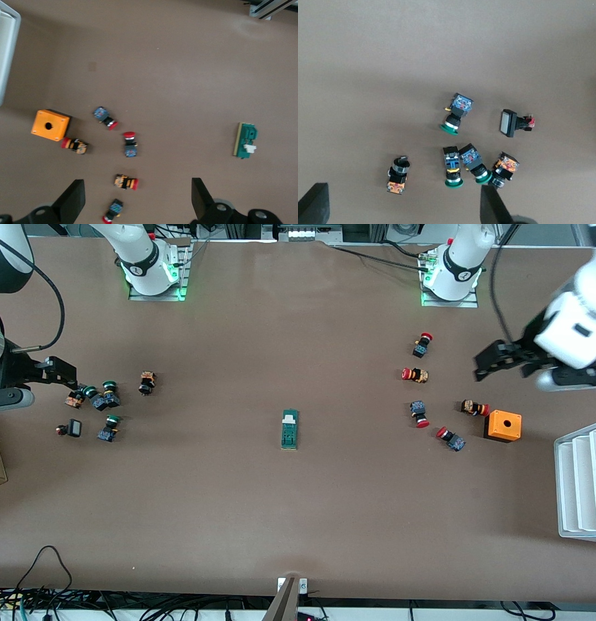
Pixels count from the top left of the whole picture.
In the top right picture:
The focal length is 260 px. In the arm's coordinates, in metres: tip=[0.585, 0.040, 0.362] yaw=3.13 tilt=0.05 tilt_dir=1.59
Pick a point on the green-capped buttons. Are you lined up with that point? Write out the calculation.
Green-capped buttons: at (458, 168)
Spot straight below the gripper: (417, 95)
Offset right in the image: about 0.082 m
Offset up in the image: about -0.146 m
Image right, in the arm's axes = (cos(yaw), sin(yaw)) = (cos(3.13), sin(3.13)) = (-1.000, 0.012)
Image up, in the arm's axes = (-sin(yaw), cos(yaw)) = (-0.012, -1.000)
Move = offset right * image right + offset up * image up = 0.082 * (-1.000, 0.012) + (-0.146) * (-0.012, -1.000) = (-0.080, 0.147) m
New position = tip + move = (0.585, 0.040) + (-0.080, 0.147) = (0.505, 0.187) m
Distance to move = sqrt((-0.080)^2 + 0.147^2) = 0.167 m
Lined up (within 0.02 m)? 0.167 >= 0.02, so no
